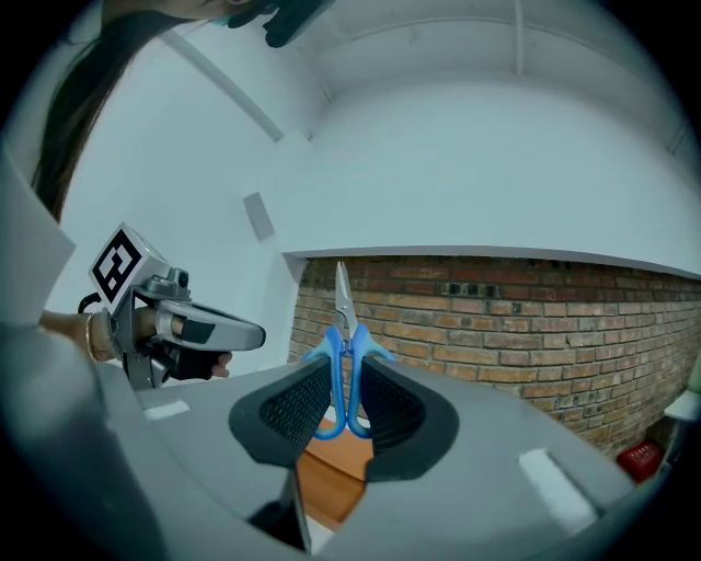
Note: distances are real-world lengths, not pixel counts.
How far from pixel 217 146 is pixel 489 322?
1405 millimetres

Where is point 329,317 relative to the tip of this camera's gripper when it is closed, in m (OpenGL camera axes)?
(-0.089, -0.131, -0.641)

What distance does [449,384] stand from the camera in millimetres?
62

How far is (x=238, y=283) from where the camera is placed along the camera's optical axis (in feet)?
2.36

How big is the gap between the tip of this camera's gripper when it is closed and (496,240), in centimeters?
56.8

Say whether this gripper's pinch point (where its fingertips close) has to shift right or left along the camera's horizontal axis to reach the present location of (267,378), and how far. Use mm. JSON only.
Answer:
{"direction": "left", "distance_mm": 33}

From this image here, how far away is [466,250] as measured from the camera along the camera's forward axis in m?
0.47

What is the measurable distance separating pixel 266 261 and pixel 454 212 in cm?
79.9

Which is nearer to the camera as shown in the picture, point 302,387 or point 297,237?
point 302,387

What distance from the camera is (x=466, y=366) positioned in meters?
0.47

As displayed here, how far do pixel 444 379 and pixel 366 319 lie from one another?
61.7 cm

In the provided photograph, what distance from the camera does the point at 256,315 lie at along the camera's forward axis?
66.8 cm

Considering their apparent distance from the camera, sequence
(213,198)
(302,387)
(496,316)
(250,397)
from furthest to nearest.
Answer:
1. (213,198)
2. (496,316)
3. (302,387)
4. (250,397)

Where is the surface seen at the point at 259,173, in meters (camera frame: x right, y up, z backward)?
(-0.511, 0.585, -0.772)

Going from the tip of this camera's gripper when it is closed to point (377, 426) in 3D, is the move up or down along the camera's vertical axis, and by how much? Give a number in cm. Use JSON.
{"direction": "down", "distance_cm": 3.9}

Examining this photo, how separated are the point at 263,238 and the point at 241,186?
300 mm

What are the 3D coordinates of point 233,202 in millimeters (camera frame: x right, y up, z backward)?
(-574, 374, -678)

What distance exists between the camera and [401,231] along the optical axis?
1.786 feet

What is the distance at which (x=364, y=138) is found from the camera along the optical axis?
0.76m

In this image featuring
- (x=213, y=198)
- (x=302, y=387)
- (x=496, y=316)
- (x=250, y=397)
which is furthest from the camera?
(x=213, y=198)

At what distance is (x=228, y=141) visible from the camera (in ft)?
1.94

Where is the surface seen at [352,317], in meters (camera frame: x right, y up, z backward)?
(0.002, -0.032, -0.132)

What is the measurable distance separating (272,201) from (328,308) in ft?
1.92

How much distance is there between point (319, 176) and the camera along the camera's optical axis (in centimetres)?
81.1

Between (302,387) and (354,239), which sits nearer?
(302,387)

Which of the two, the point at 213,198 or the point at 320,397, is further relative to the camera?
the point at 213,198

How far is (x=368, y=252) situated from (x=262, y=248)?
0.54m
